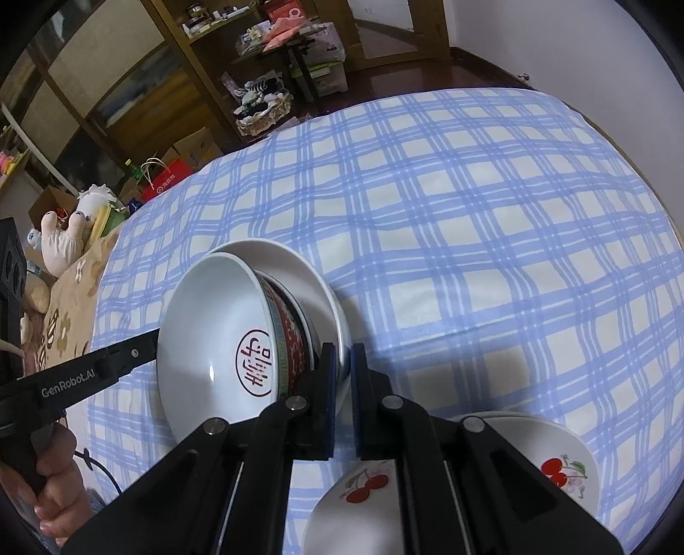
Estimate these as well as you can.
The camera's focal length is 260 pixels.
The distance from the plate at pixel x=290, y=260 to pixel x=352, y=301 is 0.06 m.
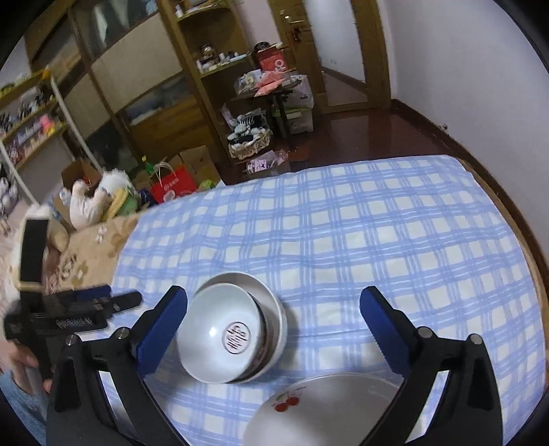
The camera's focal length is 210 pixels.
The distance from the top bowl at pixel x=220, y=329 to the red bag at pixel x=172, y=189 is 0.98 m.
